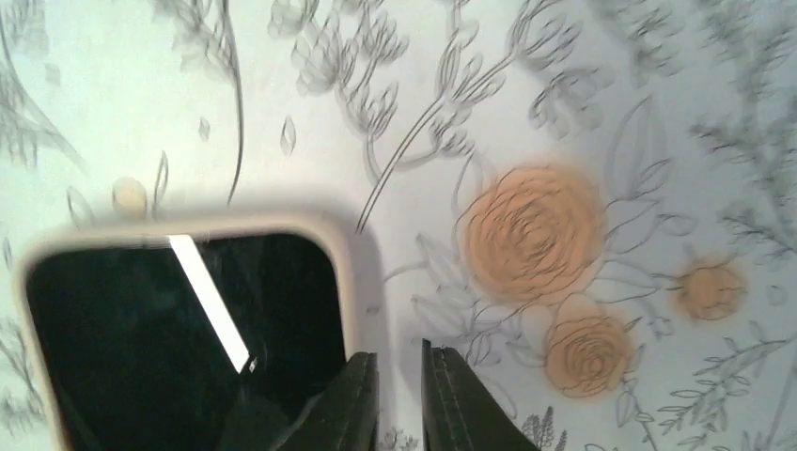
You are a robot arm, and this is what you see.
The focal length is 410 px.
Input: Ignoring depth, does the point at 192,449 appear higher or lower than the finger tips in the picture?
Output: lower
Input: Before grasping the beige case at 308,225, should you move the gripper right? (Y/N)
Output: N
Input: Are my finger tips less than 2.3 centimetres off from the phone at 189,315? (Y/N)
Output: N
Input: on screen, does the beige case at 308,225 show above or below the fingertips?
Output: above
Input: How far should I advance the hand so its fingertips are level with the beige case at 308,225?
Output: 2.1 centimetres
